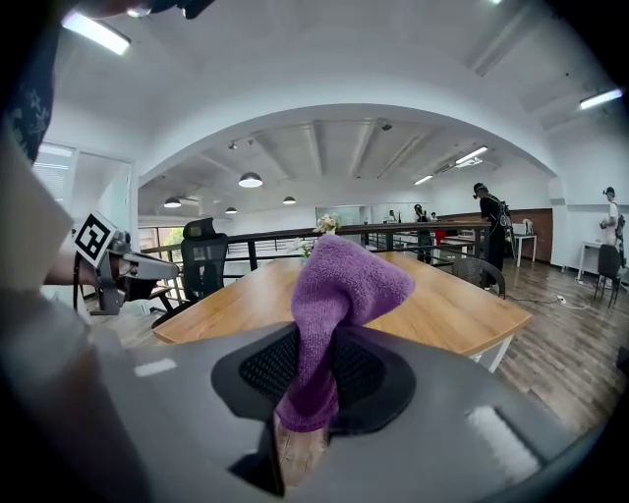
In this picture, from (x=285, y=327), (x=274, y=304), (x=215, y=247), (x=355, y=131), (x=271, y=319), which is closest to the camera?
(x=285, y=327)

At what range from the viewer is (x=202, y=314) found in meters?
0.37

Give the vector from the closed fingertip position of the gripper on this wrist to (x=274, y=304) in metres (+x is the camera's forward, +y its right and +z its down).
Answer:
(0.339, -0.128, 0.121)

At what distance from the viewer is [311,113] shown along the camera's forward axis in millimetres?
1157

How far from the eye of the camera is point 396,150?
380.3 centimetres

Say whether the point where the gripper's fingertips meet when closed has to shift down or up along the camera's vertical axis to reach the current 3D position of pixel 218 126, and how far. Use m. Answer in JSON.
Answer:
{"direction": "up", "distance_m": 1.410}

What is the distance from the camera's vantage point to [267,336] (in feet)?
0.23

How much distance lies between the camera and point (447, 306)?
315 millimetres

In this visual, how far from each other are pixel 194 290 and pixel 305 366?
4.849 ft

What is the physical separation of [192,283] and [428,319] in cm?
157.9

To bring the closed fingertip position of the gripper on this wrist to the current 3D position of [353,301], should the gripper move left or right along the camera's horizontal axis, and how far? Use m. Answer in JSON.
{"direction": "right", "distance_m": 0.032}

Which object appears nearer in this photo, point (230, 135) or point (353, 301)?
point (353, 301)

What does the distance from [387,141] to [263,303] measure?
192.00 inches

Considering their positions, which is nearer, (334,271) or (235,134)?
(334,271)

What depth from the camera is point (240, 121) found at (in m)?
1.14

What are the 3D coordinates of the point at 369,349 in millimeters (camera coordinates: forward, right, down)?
(64, 26, 50)

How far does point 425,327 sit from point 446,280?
1.113 ft

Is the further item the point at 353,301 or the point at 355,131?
the point at 355,131

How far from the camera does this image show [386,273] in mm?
93

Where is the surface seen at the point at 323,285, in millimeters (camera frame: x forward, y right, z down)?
(97, 4, 24)

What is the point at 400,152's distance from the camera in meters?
3.77

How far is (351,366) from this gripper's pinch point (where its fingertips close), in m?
0.05

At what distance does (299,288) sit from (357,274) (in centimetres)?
4.0

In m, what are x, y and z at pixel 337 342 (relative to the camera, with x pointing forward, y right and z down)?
(0.089, 0.014, 0.062)

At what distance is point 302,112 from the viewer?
1133 mm

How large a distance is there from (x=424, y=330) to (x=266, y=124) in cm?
195.8

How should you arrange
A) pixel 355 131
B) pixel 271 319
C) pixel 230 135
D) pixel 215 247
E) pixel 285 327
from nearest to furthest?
pixel 285 327, pixel 271 319, pixel 215 247, pixel 230 135, pixel 355 131
